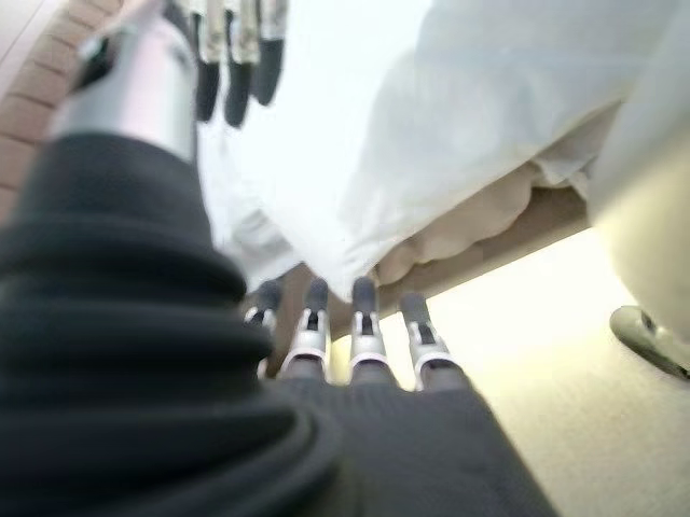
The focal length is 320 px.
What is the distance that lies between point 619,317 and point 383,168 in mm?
422

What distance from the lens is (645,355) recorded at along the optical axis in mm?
443

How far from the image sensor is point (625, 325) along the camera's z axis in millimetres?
454

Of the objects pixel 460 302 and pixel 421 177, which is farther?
pixel 460 302

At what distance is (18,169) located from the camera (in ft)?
2.924

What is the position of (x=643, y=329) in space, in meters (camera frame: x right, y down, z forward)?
(0.454, 0.089, 0.437)

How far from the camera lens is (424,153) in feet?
1.096

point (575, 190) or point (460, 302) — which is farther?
point (460, 302)

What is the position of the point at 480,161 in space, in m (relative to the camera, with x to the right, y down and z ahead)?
(0.164, -0.102, 0.319)

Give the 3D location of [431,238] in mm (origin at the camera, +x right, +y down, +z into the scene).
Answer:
(173, -38, 475)

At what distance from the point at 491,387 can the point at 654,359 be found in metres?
0.226

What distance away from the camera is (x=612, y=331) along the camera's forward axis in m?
0.467

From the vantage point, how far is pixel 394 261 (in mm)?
518

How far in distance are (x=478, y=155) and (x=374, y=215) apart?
11.9 cm

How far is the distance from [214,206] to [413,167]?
1.417 feet

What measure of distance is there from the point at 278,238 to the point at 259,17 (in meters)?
0.482

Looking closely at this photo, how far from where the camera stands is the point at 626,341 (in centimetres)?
45.6

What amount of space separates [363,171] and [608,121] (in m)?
0.233

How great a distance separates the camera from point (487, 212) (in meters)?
0.429

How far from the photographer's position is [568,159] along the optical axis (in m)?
0.325
